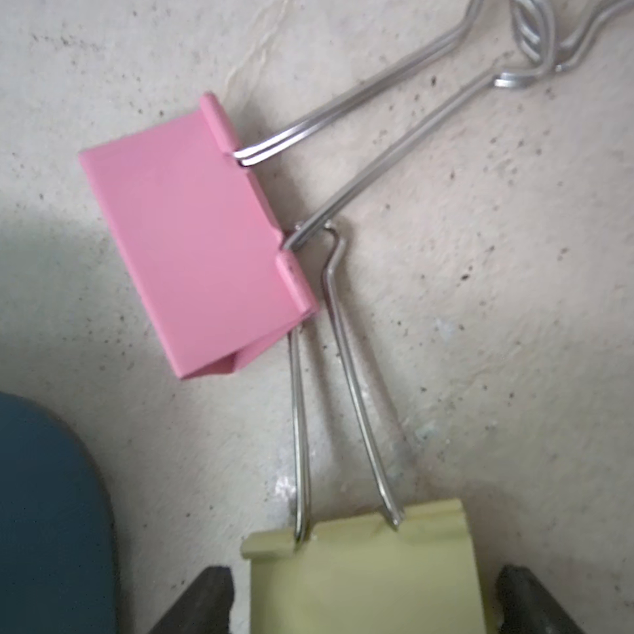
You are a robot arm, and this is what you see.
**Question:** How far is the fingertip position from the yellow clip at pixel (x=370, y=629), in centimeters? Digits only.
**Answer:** 0.7

